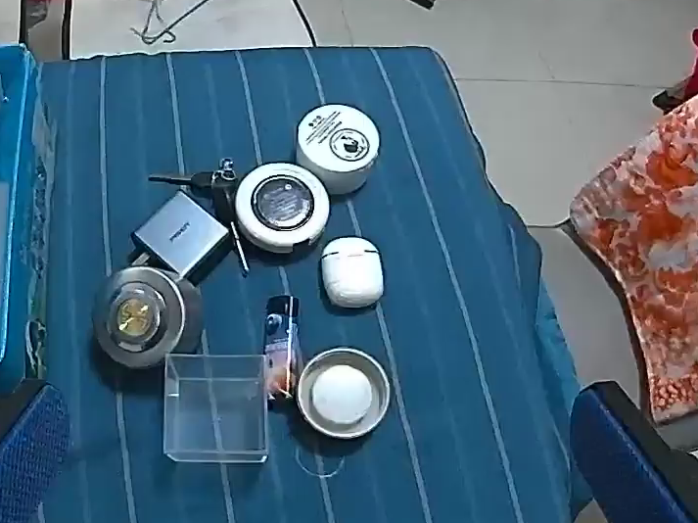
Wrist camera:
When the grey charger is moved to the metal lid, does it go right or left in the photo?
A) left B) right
B)
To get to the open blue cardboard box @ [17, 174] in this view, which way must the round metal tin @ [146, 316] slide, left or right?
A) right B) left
B)
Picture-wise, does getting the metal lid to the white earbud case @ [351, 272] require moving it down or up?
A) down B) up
B)
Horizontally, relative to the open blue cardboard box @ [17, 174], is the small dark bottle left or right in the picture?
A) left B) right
B)
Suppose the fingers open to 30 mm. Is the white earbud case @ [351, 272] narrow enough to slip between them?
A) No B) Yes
A)
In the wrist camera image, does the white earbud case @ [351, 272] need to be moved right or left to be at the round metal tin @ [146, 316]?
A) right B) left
B)
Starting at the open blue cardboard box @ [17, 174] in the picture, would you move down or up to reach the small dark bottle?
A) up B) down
B)
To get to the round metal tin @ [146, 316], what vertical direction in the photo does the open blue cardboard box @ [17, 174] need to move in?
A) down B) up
A)
